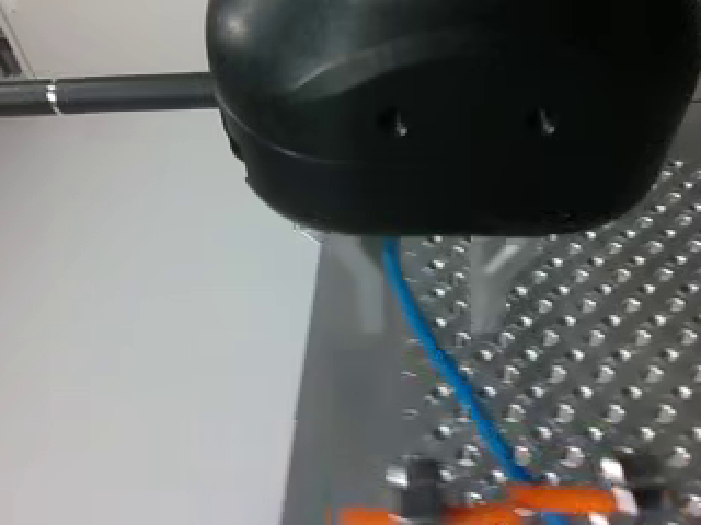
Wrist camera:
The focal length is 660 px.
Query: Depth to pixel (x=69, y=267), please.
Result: 15.6 inches
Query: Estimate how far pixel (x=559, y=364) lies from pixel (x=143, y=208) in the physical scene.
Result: 11.2 inches
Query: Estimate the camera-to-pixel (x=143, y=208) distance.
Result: 17.4 inches
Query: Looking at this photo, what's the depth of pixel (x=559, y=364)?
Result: 11.3 inches
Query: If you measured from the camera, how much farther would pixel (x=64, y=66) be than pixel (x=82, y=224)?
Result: 53.5 inches
